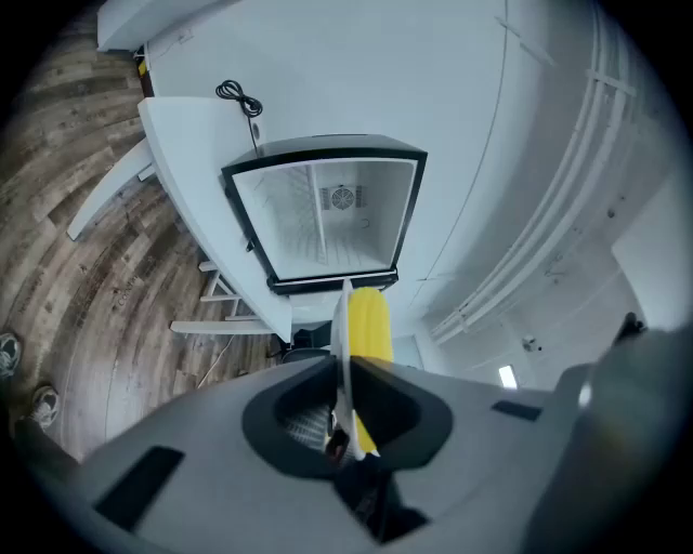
range offset the surface at (381, 263) behind the surface at (397, 171) (metres)	0.22
the surface at (238, 198) distance to camera (metres)	0.32
depth to the surface at (238, 228) (metres)	0.38
depth gap the surface at (488, 269) vs the surface at (462, 190) (metres)	0.89
distance the surface at (447, 364) to the surface at (238, 198) (metres)	3.53
the surface at (447, 364) z distance from camera (metres)	2.50
